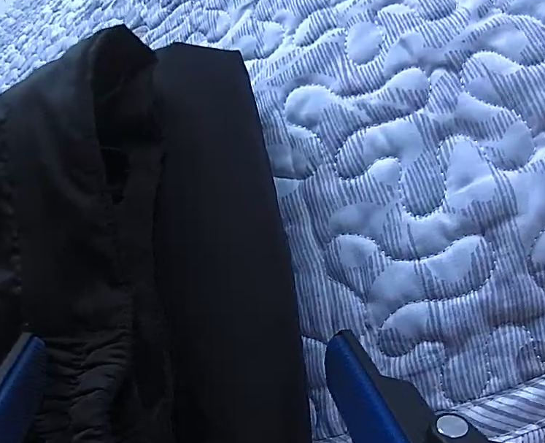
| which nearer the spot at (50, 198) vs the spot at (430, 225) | The spot at (50, 198) |
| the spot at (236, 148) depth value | 6.4 in |
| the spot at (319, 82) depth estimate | 7.2 in |
